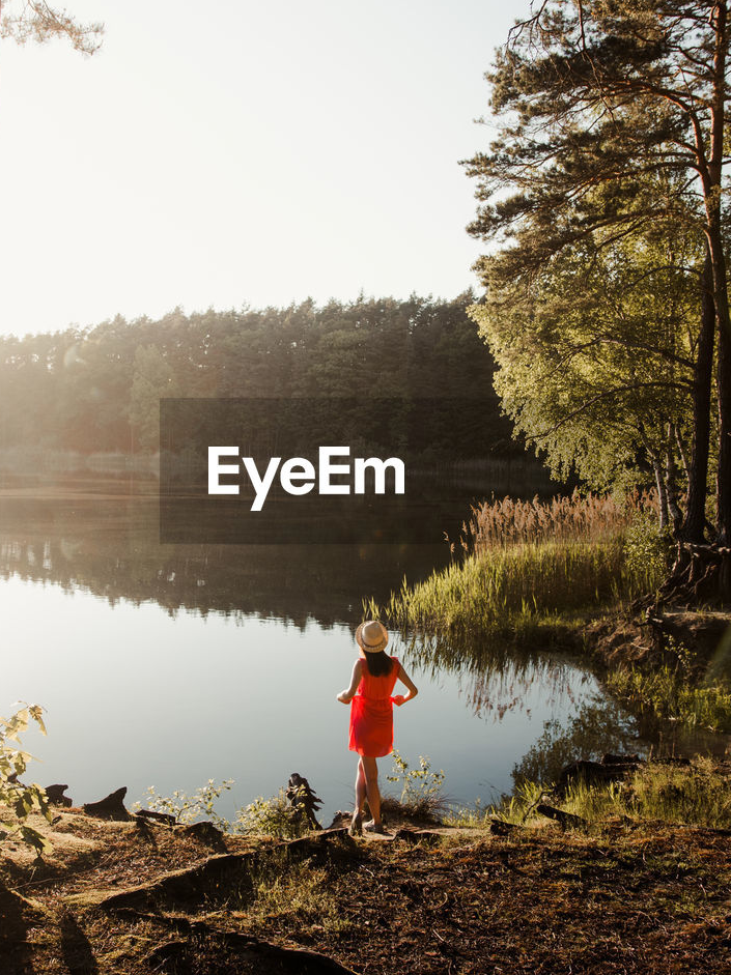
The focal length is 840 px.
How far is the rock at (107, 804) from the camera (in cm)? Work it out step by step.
Edges: (82, 809), (127, 810)
Actual size ~ 29.0 cm
Apparent size = sqrt((127 - 82)**2 + (810 - 809)**2) = 45 px
Distance from the camera = focal length * actual size / apparent size = 840 * 29.0 / 45 = 541.3 cm
